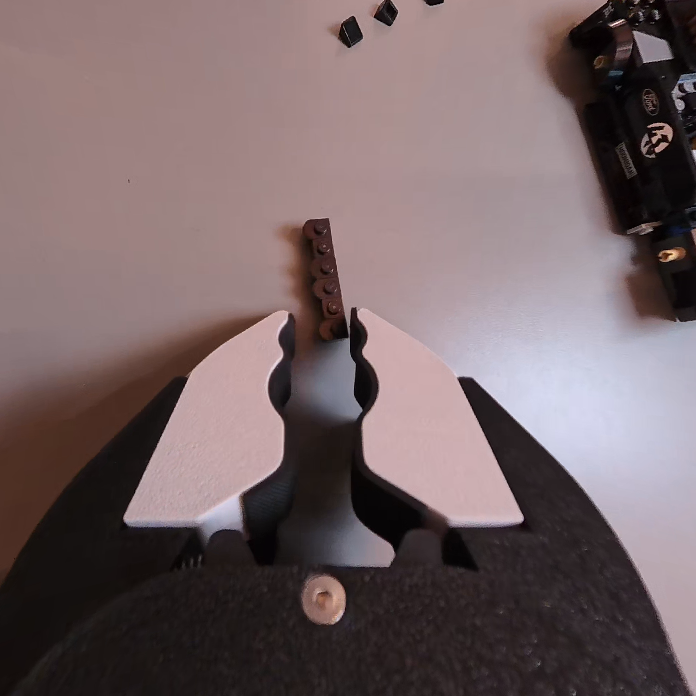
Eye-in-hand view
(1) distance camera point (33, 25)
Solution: 13.9 cm
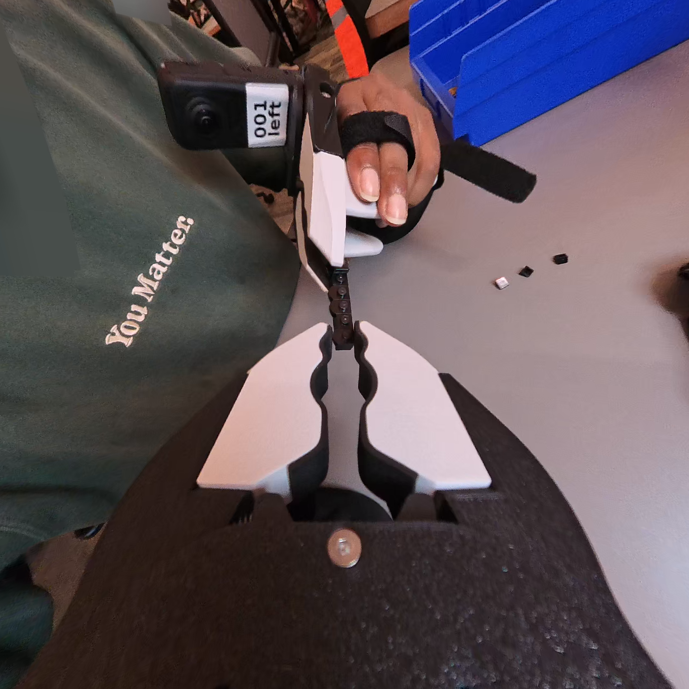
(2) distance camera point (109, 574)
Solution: 5.0 cm
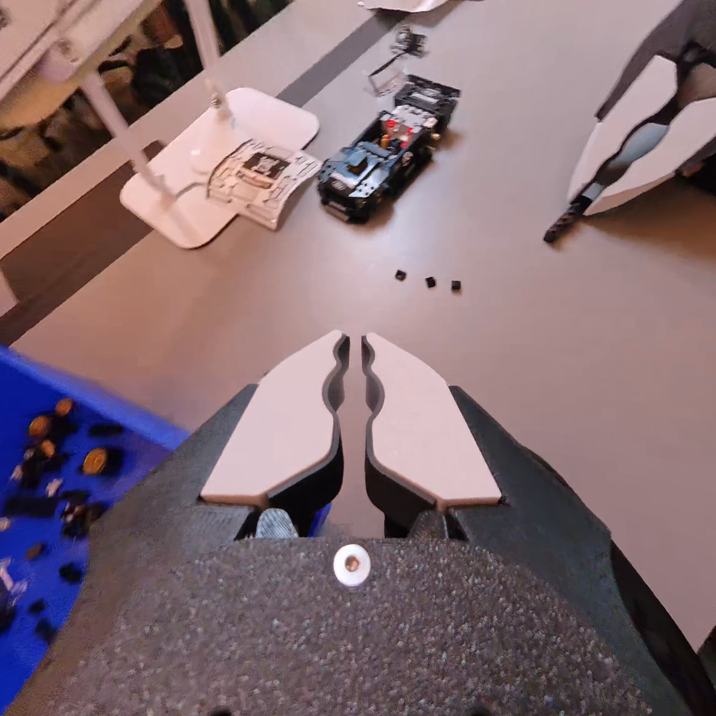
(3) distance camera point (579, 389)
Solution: 22.3 cm
